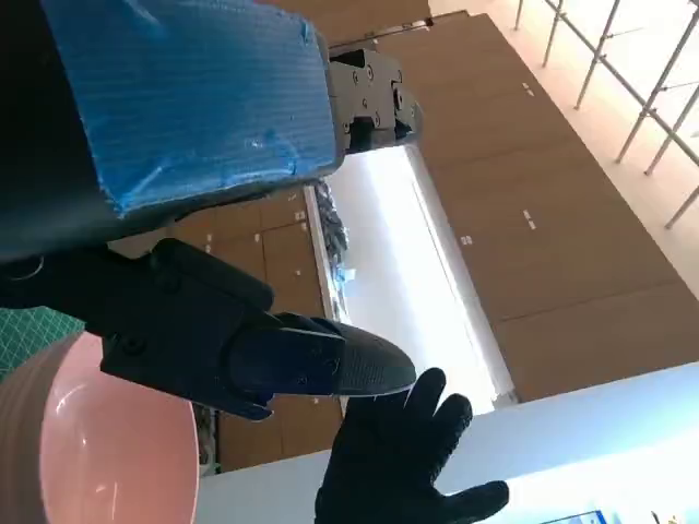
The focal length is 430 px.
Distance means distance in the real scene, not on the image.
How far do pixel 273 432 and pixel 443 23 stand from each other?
2.51 meters

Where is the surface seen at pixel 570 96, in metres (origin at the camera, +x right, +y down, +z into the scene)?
(1.352, -1.022, 2.580)

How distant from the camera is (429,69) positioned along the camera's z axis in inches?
94.87

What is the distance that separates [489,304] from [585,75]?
188.6 centimetres

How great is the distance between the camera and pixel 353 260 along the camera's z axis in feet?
7.13

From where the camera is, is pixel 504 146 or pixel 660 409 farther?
pixel 504 146

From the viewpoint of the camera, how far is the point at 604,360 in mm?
1495

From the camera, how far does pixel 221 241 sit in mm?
2053

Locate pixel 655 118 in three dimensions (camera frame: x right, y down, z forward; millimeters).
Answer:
(1682, -800, 2317)

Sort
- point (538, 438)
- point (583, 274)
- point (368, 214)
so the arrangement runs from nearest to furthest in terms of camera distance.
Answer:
point (538, 438) < point (583, 274) < point (368, 214)

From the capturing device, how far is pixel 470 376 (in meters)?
1.78

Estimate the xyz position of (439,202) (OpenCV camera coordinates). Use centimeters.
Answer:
(41.6, -28.3, 195.1)

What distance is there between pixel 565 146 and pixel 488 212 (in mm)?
527

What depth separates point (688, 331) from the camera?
150.1cm

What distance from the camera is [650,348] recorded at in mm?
1490

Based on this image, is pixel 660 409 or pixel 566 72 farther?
pixel 566 72

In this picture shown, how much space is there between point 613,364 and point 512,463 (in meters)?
0.77

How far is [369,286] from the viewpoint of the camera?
2.08 m

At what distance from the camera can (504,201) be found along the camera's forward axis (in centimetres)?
188.8

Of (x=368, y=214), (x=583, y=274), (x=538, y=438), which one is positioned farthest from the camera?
(x=368, y=214)

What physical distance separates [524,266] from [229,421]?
132.3 cm

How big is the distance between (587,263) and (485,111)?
3.118ft

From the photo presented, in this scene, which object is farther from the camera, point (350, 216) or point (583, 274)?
point (350, 216)
